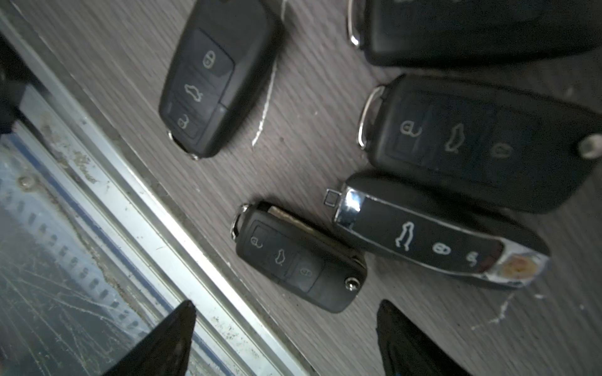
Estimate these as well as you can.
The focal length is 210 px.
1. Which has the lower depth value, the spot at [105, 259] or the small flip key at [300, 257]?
The small flip key at [300, 257].
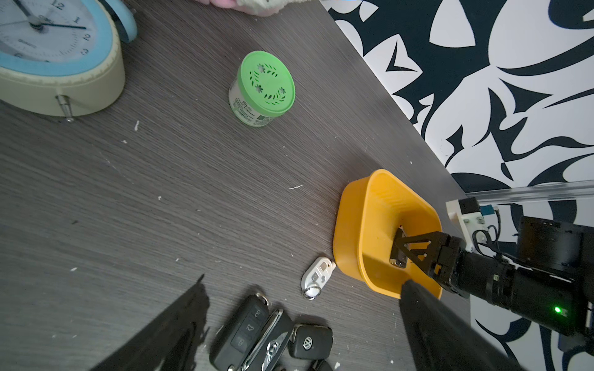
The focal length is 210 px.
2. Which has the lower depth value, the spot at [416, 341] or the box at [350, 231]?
The spot at [416, 341].
